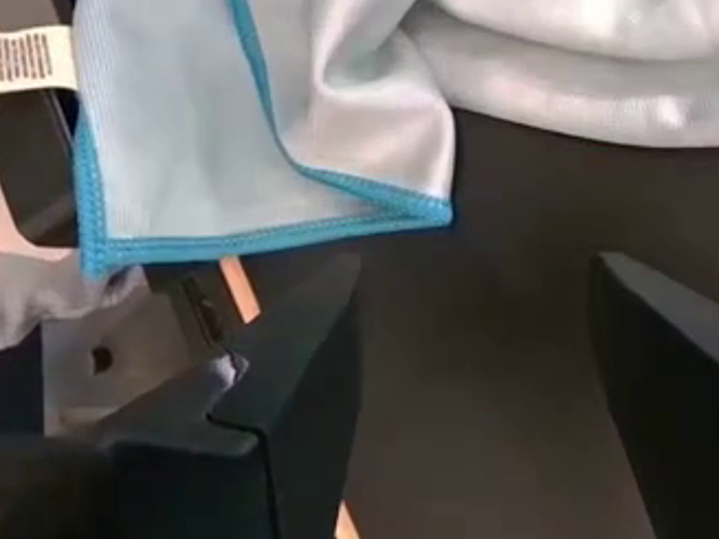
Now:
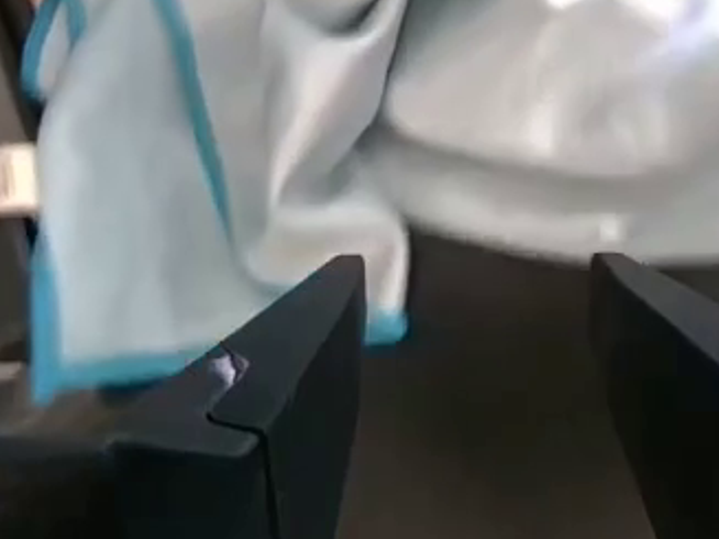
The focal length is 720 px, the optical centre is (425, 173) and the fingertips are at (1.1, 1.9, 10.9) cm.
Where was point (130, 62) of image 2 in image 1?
out of view
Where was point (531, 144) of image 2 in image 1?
[584, 23]
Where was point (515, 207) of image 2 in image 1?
[568, 89]
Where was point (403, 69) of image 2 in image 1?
out of view
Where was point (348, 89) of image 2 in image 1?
out of view
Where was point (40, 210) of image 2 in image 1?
[79, 89]
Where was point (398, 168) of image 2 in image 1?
[446, 46]
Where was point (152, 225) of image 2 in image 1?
[192, 108]
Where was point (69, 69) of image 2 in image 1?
out of view
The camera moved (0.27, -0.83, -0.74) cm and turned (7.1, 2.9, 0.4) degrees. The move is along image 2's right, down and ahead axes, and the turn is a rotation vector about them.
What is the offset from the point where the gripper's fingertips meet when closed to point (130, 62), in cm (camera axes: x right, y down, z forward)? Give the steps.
Match in image 1: out of view, so can't triangulate
Estimated depth ≈ 23.2 cm
Right of the camera = (x - centre x) × depth / focal length = (130 - 425) × 23.2 / 720 = -9.5 cm
Down from the camera = (y - centre y) × depth / focal length = (62 - 173) × 23.2 / 720 = -3.6 cm
From the fingertips = (right, down, depth) - fingertips = (-9.5, -3.6, 23.2) - (1.1, 1.9, 10.9) = (-10.6, -5.5, 12.3) cm
Would closing now pinch that exact spot? no
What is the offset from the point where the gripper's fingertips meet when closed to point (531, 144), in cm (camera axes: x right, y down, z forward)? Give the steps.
Match in image 1: (584, 23)
Lens distortion: small
Without the rotation = (584, 23) rotated by (-7.1, -2.9, -0.4) degrees = (543, 114)
Shift in y = 114 - 144 = -30 px
Pixels from centre = 114 - 173 = -59 px
Depth = (focal length × move down - pixels from centre × move ahead) / shift = (720 × (-0.83) - (-59) × (-0.74)) / (-30) = (-597.6 - 43.66) / (-30) = -641.26 / (-30) = 21.4 cm
Right of the camera = (x - centre x) × depth / focal length = (531 - 425) × 21.4 / 720 = 3.2 cm
Down from the camera = (y - centre y) × depth / focal length = (144 - 173) × 21.4 / 720 = -0.9 cm
From the fingertips = (right, down, depth) - fingertips = (3.2, -0.9, 21.4) - (1.1, 1.9, 10.9) = (2.1, -2.8, 10.5) cm
Would closing now pinch that exact spot? no
